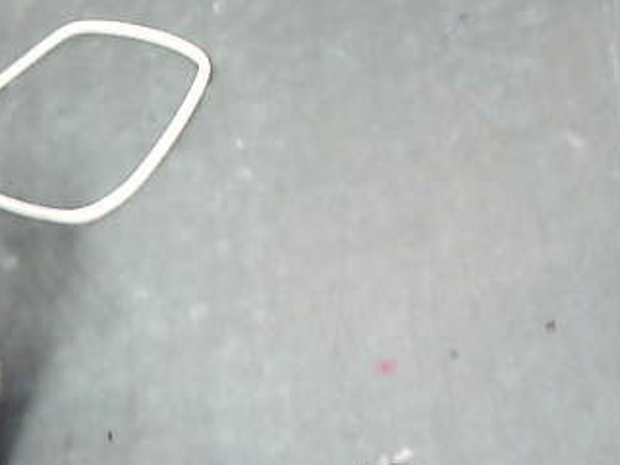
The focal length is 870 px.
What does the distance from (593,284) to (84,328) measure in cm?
29.8

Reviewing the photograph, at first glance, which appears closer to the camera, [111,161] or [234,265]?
[234,265]

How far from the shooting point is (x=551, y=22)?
559 mm

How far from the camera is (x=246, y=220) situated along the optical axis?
1.784 ft

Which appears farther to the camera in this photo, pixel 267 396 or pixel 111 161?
pixel 111 161

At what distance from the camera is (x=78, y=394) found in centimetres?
50.7

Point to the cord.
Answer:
[0, 80]

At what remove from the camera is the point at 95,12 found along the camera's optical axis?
2.338 ft

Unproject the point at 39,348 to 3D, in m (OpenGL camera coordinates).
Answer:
(-0.160, -0.070, -0.536)

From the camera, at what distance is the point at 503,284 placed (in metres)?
0.460

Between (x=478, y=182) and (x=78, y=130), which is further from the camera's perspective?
(x=78, y=130)

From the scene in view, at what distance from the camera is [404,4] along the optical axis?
610mm

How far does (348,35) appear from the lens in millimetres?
610

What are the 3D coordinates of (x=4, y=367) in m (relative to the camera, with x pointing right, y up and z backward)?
(-0.180, -0.081, -0.535)

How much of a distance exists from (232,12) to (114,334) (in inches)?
10.50

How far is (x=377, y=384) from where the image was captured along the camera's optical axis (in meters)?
0.450

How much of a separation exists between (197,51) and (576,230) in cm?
31.3

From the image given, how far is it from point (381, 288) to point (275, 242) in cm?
7.8
